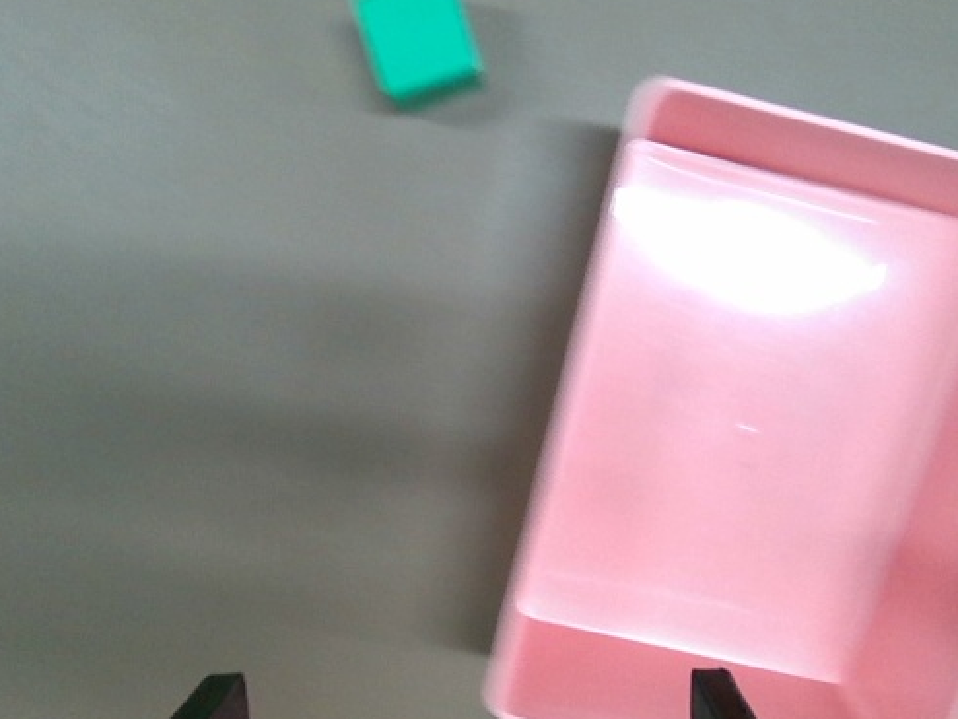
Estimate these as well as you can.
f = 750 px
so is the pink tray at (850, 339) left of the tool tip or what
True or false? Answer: false
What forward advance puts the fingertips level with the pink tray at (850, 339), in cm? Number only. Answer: 28.7
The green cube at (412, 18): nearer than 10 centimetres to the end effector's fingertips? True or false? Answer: false
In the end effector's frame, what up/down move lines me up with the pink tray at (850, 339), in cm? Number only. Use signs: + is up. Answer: 6.8
